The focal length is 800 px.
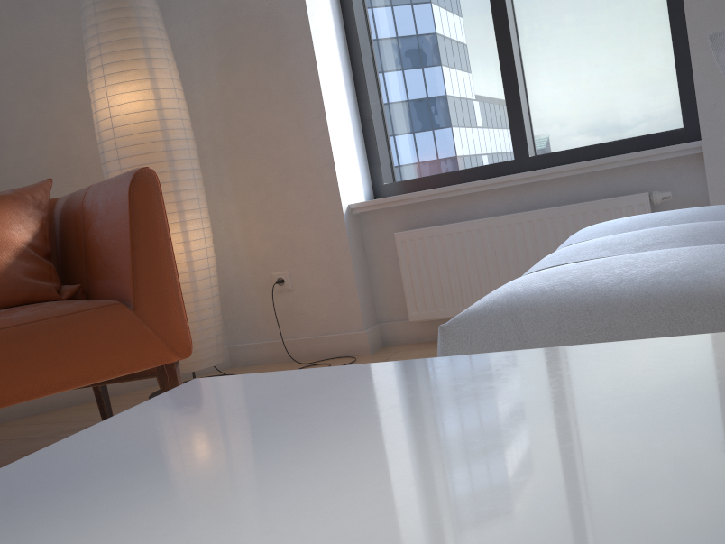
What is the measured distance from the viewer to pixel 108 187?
227 centimetres

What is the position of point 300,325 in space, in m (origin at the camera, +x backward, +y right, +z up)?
(-3.29, -0.25, -0.22)

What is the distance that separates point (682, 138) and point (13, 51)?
2557mm

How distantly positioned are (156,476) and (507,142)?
2.99 m

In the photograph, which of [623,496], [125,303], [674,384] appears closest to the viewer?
[623,496]

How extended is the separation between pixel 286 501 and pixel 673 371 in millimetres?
274

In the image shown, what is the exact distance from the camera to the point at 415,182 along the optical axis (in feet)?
11.0

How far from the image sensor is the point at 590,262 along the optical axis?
4.12 feet

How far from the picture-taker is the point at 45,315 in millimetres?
2022

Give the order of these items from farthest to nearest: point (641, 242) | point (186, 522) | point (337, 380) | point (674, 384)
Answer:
point (641, 242) → point (337, 380) → point (674, 384) → point (186, 522)

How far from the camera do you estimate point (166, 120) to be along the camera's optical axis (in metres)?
2.83

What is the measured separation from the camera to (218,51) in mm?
3252

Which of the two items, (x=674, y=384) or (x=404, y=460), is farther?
(x=674, y=384)

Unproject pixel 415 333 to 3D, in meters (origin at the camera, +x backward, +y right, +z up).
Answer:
(-3.24, 0.21, -0.25)

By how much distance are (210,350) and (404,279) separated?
79 cm

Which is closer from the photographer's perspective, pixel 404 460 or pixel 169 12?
pixel 404 460

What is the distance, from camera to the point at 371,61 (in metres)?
3.48

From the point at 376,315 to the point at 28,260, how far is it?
1.46 m

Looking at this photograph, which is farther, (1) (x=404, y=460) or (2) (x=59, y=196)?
(2) (x=59, y=196)

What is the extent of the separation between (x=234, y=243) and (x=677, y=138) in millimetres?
1774

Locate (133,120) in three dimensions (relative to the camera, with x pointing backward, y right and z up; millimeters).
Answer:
(-2787, -799, 527)

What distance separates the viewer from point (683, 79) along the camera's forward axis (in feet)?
9.58

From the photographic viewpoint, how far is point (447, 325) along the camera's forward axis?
112 centimetres
